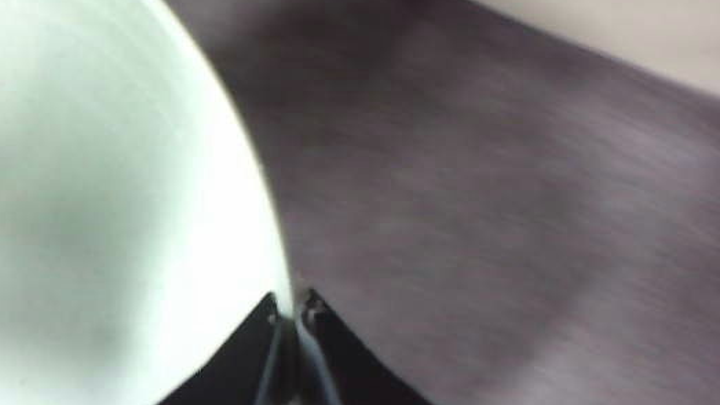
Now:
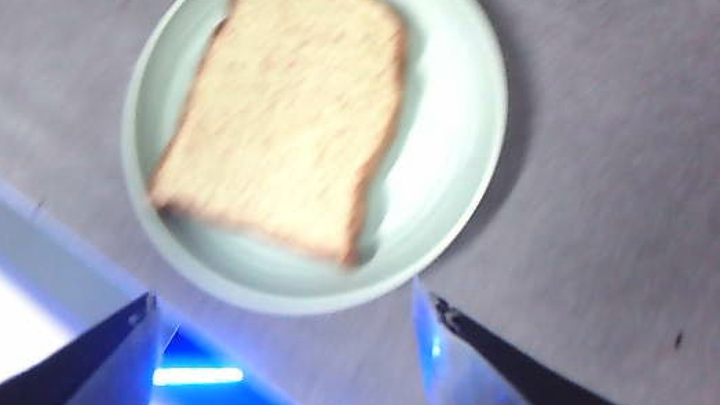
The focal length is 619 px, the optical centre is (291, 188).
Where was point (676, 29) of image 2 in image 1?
out of view
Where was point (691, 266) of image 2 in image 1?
out of view
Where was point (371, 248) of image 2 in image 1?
out of view
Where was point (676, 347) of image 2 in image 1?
out of view
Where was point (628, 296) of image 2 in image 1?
out of view
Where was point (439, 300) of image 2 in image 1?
on the gripper
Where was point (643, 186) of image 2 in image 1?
out of view
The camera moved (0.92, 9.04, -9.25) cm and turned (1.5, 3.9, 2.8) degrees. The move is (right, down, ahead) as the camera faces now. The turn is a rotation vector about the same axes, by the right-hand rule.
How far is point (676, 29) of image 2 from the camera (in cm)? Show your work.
Same point in image 1: out of view, so can't triangulate
Depth by eye ≈ 28.2 cm
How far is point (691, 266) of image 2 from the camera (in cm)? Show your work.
Same point in image 1: out of view, so can't triangulate
Depth by eye ≈ 26.5 cm
